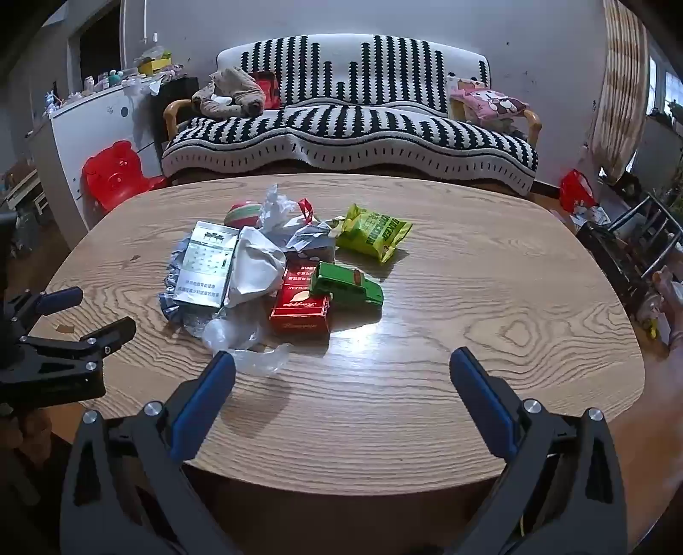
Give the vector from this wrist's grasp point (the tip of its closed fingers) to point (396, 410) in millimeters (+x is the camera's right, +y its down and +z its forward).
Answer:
(45, 75, 72)

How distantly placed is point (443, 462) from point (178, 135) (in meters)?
1.348

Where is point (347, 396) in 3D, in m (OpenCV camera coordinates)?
(0.004, 0.101, 0.210)

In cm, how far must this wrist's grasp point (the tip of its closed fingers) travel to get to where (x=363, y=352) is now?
11.9

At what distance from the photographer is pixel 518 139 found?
2.755 feet

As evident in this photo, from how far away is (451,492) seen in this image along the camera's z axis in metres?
0.147

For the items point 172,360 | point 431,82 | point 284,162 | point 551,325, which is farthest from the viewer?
point 431,82

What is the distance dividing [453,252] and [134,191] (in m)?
1.341

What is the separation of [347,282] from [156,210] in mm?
483

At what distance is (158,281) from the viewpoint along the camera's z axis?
0.304 metres

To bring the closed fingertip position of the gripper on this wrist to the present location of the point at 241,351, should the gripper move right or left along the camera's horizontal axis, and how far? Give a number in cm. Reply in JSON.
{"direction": "left", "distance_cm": 7.7}

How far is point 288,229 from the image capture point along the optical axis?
316 millimetres

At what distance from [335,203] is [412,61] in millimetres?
1247

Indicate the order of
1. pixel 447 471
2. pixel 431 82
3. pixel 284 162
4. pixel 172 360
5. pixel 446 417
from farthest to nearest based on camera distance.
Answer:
pixel 431 82, pixel 284 162, pixel 172 360, pixel 446 417, pixel 447 471

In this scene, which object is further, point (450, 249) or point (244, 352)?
point (450, 249)

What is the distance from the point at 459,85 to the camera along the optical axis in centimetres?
101.1

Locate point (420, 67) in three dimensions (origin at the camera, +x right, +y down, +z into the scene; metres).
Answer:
(0.419, -1.141, 1.018)

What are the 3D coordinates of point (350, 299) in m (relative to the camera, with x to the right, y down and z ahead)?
(0.007, 0.020, 0.259)

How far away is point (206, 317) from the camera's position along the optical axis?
240 mm

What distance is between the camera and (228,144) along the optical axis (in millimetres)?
849

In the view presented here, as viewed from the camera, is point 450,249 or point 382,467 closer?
point 382,467

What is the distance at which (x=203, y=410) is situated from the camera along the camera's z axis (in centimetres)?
7.7

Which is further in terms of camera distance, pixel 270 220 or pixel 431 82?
pixel 431 82

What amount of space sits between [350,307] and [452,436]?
0.549 ft

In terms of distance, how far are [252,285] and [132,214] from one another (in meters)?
0.499

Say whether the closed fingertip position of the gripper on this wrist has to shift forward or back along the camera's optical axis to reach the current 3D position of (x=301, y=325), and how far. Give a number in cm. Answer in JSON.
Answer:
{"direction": "forward", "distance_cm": 11.0}

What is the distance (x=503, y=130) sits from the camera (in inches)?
35.38
